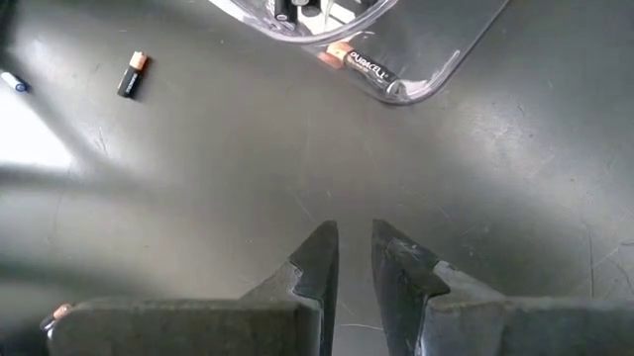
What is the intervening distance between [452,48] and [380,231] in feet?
0.411

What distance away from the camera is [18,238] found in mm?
372

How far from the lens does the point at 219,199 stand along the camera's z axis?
0.242 m

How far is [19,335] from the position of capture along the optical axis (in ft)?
1.171

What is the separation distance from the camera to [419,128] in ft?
0.586

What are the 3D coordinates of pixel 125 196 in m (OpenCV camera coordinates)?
(-0.179, 0.016, 0.293)

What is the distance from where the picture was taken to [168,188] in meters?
0.268

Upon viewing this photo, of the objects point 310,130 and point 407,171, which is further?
point 310,130

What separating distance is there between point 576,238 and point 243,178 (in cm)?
19.5

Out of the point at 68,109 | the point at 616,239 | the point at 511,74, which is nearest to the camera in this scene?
the point at 616,239

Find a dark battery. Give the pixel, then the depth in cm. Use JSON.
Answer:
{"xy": [359, 64], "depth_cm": 18.4}

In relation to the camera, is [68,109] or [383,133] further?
[68,109]

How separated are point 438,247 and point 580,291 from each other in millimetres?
62

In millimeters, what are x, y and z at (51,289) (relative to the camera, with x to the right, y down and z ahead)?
(-284, 116, 336)

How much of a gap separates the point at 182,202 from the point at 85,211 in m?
0.137

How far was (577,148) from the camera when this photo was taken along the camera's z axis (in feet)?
0.478

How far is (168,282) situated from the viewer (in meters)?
0.260

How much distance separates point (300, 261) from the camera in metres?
0.075
